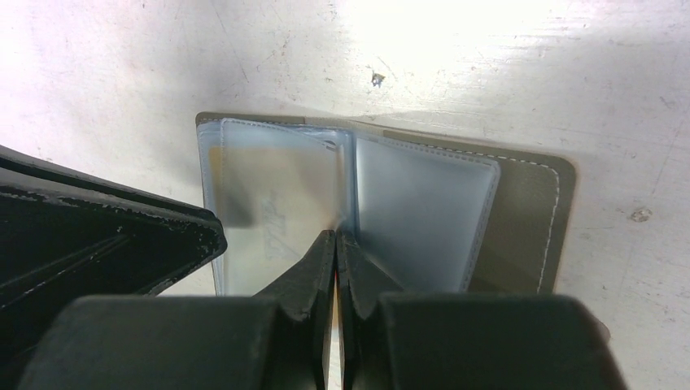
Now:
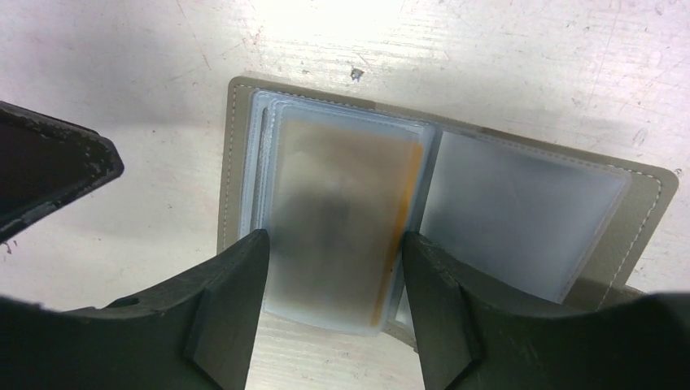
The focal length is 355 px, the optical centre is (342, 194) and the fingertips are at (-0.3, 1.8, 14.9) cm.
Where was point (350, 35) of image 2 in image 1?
[370, 37]
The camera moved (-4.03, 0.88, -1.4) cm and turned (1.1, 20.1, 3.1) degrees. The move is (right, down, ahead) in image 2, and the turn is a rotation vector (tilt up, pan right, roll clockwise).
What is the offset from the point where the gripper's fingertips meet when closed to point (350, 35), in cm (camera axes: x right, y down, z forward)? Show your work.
Same point in image 1: (370, 37)
Lens distortion: small
Without the rotation = (370, 37) rotated by (-1.1, -20.1, -3.1) degrees = (234, 41)
Parallax in x = 234 − 350 = -116 px
Pixels from centre = 234 − 342 = -108 px
Depth = (focal length × move right − pixels from centre × move ahead) / parallax = (355 × (-4.03) − (-108) × (-1.4)) / (-116) = (-1430.65 − 151.2) / (-116) = -1581.85 / (-116) = 13.6 cm
Right of the camera = (x − centre x) × depth / focal length = (350 − 342) × 13.6 / 355 = 0.3 cm
Down from the camera = (y − centre y) × depth / focal length = (35 − 194) × 13.6 / 355 = -6.1 cm
Offset = (right, down, depth) − fingertips = (0.3, -6.1, 13.6) − (-0.3, 1.8, 14.9) = (0.6, -7.9, -1.3) cm
Between the fingers? no
